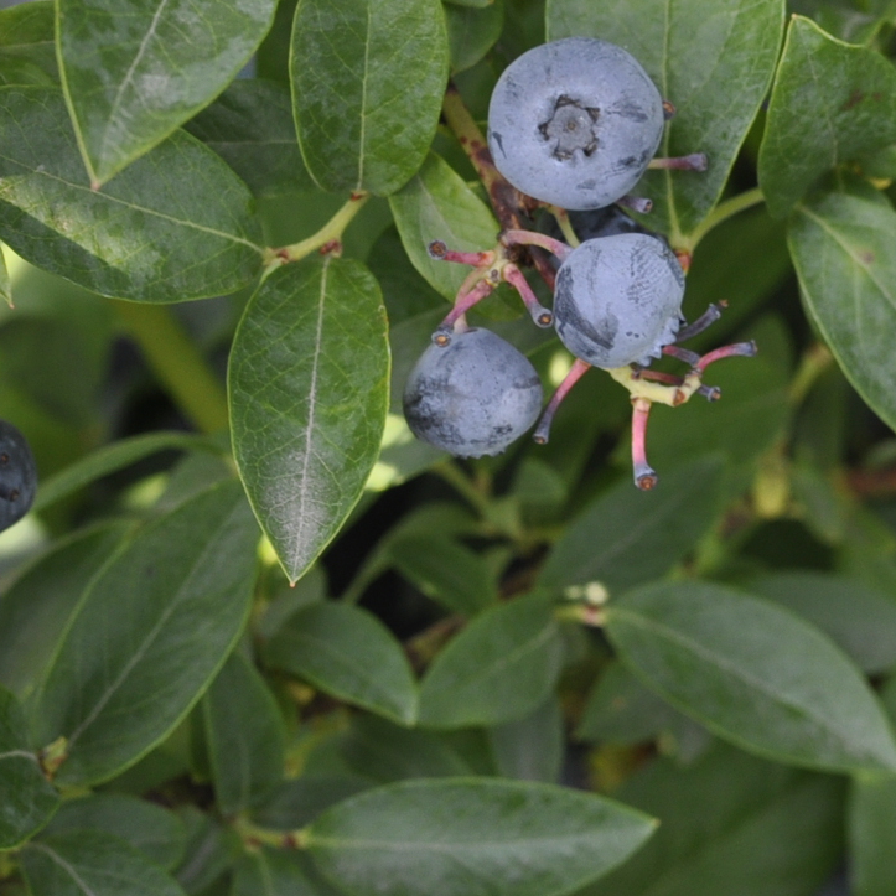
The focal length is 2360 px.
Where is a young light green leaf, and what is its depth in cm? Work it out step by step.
Position in the image: (471, 845)
Opposite edges: (310, 850), (654, 829)
Size in pixels = sqrt((654 - 310)^2 + (850 - 829)^2) = 345 px
Physical size ≈ 3.6 cm
Depth = focal length * physical size / size in pixels = 2360 * 3.6 / 345 = 24.6 cm
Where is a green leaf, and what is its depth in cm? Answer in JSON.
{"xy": [687, 19], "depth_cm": 21.3}
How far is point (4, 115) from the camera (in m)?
0.199
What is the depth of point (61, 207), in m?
0.199
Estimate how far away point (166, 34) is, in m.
0.188
